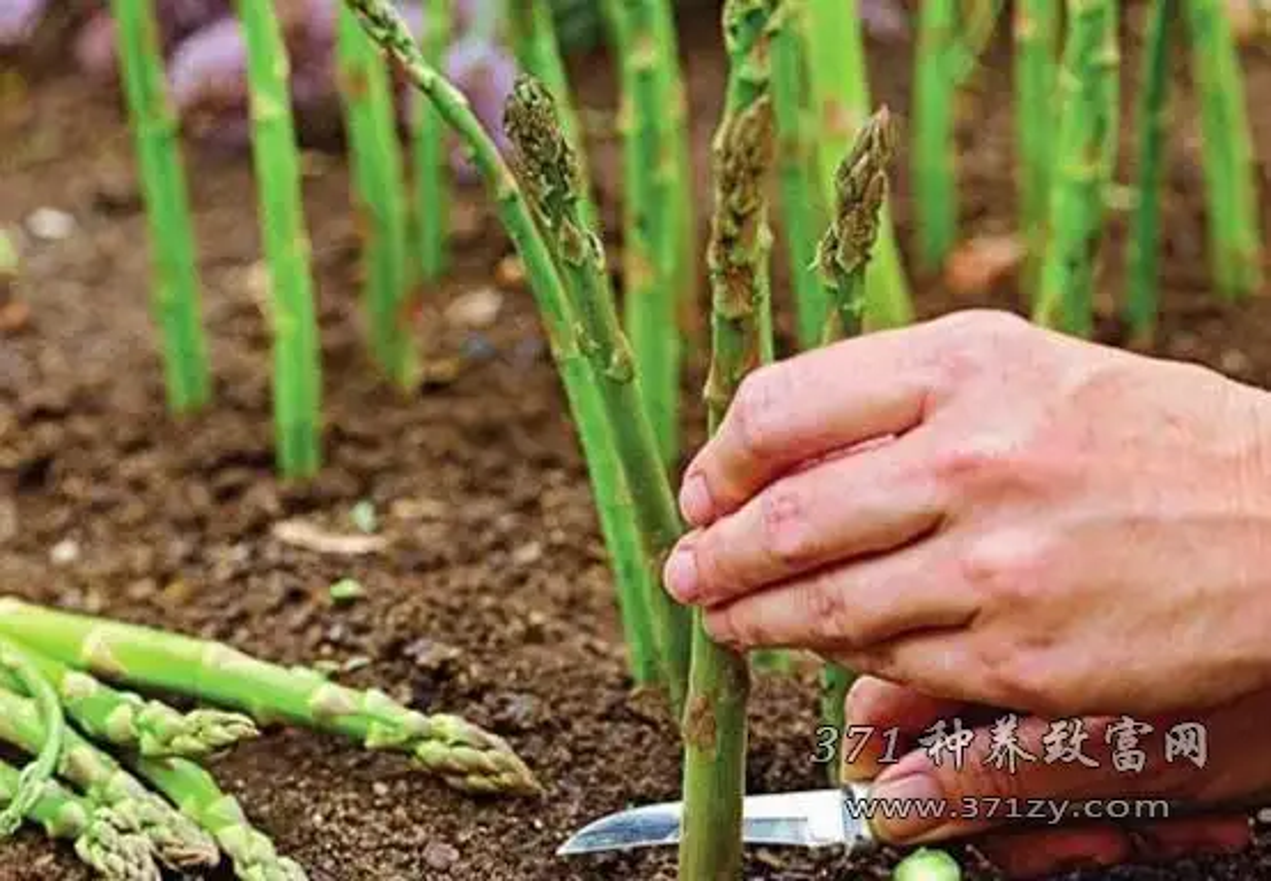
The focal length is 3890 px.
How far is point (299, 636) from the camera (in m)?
1.153
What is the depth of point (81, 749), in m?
1.024
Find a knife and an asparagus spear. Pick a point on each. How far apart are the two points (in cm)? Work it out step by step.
Knife: at (755, 822), depth ≈ 99.2 cm
Asparagus spear: at (850, 310), depth ≈ 93.7 cm
Offset across the image ≈ 13.0 cm
Depth offset = 99.2 - 93.7 = 5.5 cm
Distance = √(offset across the image² + depth offset²) = √(13.0² + 5.5²) = 14.1 cm
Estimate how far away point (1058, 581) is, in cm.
85.7
